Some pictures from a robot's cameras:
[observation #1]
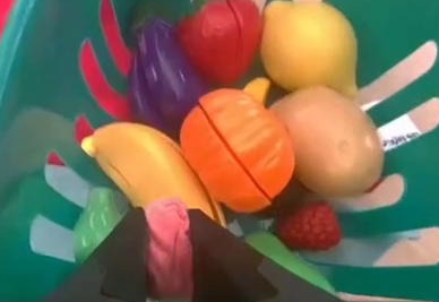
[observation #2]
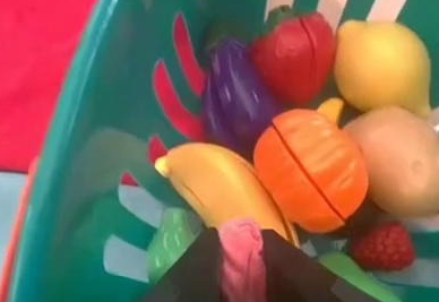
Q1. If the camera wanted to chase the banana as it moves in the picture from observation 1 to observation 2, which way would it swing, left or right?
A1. right

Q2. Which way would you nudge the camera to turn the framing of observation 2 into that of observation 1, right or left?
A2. right

